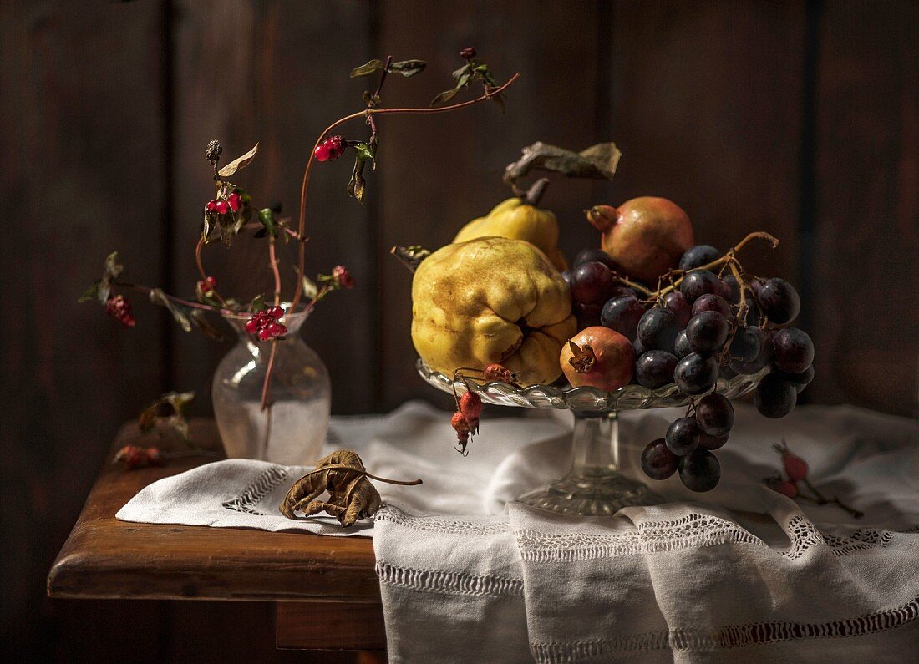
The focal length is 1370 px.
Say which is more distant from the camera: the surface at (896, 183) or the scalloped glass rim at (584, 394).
surface at (896, 183)
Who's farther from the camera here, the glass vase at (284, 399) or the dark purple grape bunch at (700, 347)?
glass vase
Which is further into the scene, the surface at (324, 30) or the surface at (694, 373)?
surface at (324, 30)
